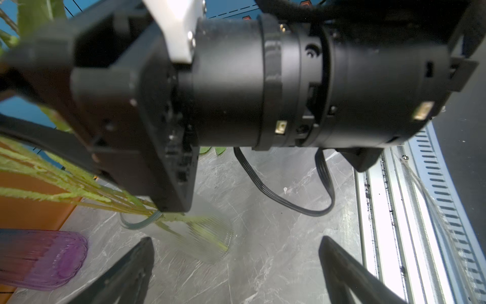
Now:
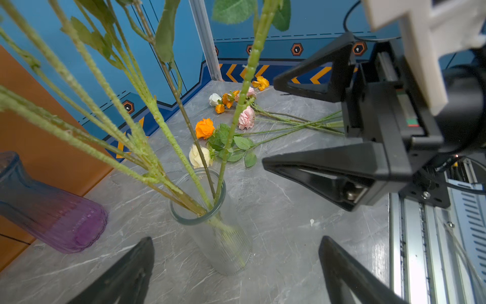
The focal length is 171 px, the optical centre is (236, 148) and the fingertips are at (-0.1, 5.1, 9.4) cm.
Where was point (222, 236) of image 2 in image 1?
[194, 229]
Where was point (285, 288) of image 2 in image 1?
[268, 258]
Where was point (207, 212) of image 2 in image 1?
[155, 211]
